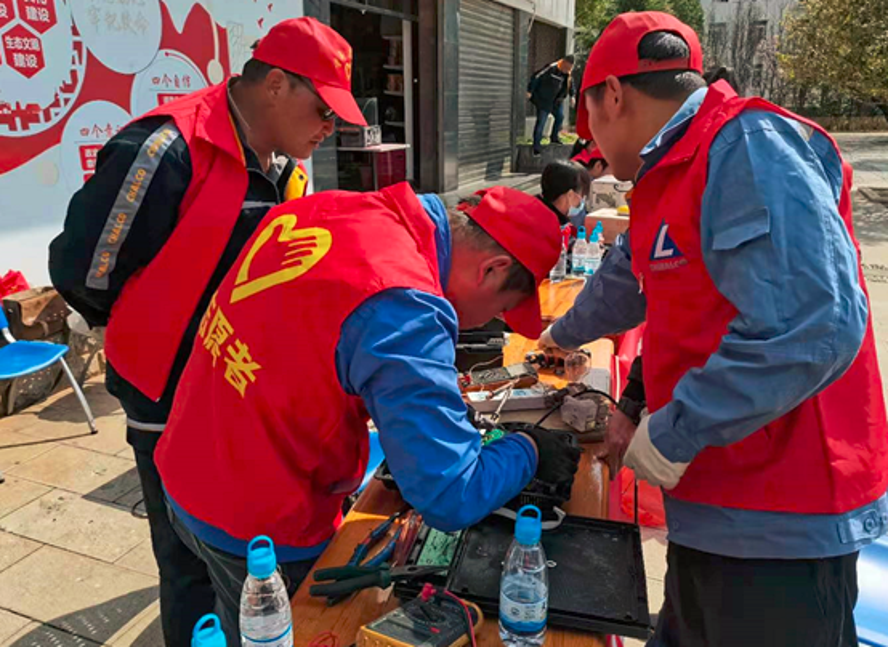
I'm trying to tell which is farther from the camera, the multimeter at (499, 377) or the black tool case at (573, 574). Answer: multimeter
Please estimate the real-world length of the red baseball cap at (521, 242), taking its longest visible dimension. Measure in cm. Digits only. Answer: 25
How much length does the multimeter at (499, 377) have in cm? Digits only. Answer: 18
